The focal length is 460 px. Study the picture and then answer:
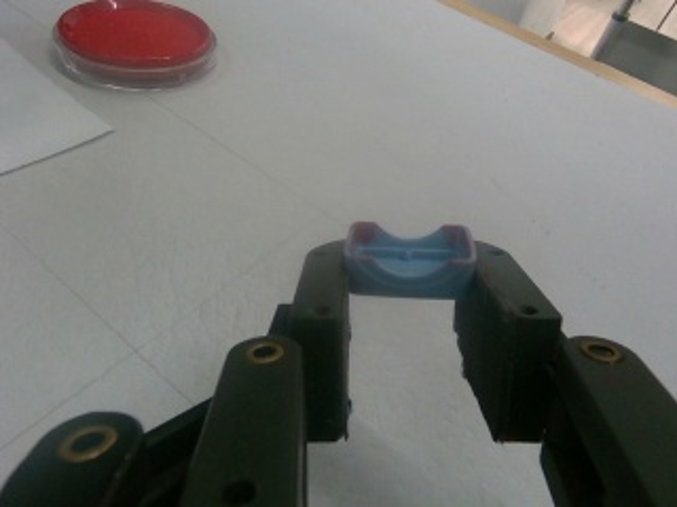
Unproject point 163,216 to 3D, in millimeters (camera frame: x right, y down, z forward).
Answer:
(-67, -14, 182)

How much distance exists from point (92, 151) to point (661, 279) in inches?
10.26

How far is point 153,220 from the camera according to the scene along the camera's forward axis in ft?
0.589

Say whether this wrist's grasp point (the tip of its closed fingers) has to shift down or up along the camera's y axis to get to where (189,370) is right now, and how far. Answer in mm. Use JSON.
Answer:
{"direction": "down", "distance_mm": 29}

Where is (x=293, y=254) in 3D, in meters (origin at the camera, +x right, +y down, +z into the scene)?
(-0.017, 0.000, 0.179)

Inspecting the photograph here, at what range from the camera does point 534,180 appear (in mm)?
242

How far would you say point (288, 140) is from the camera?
0.748ft

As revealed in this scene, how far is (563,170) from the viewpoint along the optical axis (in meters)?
0.253

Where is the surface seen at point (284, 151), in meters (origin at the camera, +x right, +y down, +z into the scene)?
(-0.025, -0.049, 0.222)

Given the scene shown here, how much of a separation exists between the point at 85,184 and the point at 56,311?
0.061 m

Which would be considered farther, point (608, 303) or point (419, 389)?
point (608, 303)

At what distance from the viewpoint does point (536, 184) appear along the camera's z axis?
23.9 cm

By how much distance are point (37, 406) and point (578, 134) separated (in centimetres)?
30.7

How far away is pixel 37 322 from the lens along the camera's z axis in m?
0.144

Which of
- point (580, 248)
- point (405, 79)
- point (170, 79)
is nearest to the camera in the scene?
point (580, 248)

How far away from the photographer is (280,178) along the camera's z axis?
0.208m

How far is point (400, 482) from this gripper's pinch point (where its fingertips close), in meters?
0.060

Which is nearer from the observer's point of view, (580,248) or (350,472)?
(350,472)

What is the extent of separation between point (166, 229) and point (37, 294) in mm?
46

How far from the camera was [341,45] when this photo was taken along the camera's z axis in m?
0.312

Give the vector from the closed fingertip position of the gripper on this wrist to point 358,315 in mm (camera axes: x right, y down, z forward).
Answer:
(-8, 16, 52)

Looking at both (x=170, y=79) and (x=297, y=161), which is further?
(x=170, y=79)

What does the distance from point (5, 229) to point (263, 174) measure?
0.097 meters

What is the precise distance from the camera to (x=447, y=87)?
0.295 m

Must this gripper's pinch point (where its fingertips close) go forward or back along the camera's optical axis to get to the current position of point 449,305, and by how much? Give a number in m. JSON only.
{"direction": "forward", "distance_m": 0.062}

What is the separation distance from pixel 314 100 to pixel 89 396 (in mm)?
186

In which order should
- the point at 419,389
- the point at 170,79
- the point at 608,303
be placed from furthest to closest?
the point at 170,79
the point at 608,303
the point at 419,389
